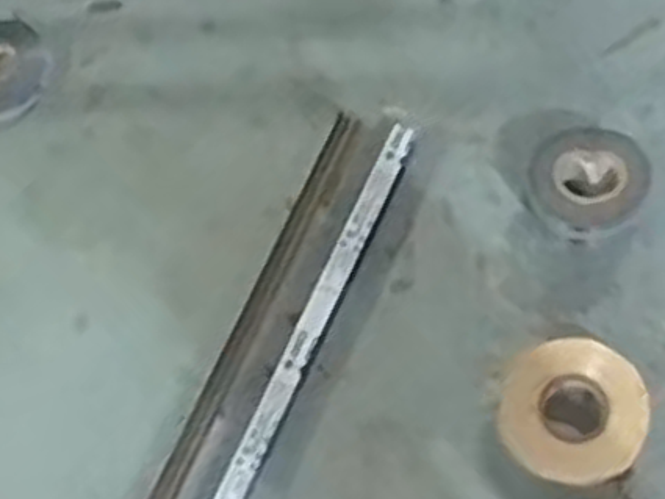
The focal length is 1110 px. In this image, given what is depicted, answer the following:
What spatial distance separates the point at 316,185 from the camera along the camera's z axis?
1.578m

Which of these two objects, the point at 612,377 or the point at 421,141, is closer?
the point at 612,377

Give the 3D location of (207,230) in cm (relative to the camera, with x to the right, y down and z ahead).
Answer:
(-18.3, -2.7, 161.2)

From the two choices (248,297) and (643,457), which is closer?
(643,457)

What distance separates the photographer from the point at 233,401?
1.485 metres

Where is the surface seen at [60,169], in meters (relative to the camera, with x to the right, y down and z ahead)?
(-0.410, -0.120, 1.659)

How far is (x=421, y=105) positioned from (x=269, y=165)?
23.8 centimetres

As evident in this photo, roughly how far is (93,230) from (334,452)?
1.628 ft

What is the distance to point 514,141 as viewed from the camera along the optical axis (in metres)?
1.564

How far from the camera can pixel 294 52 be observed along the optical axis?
1.647 meters

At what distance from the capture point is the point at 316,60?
163.8cm

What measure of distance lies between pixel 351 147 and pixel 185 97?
0.279m

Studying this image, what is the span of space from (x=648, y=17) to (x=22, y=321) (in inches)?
39.33

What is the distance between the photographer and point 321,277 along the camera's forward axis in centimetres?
151.6

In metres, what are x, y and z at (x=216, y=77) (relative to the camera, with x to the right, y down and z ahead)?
(-0.175, -0.260, 1.666)

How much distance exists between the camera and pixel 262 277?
1.562 m

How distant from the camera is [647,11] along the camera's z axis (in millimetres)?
1576

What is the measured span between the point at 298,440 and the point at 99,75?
0.651 meters

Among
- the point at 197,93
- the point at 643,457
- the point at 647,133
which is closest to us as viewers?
the point at 643,457

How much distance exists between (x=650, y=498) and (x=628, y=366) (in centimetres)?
16.1

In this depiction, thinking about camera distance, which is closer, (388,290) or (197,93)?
(388,290)

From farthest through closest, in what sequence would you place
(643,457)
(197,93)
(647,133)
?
(197,93) > (647,133) > (643,457)

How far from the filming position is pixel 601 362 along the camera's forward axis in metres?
1.400
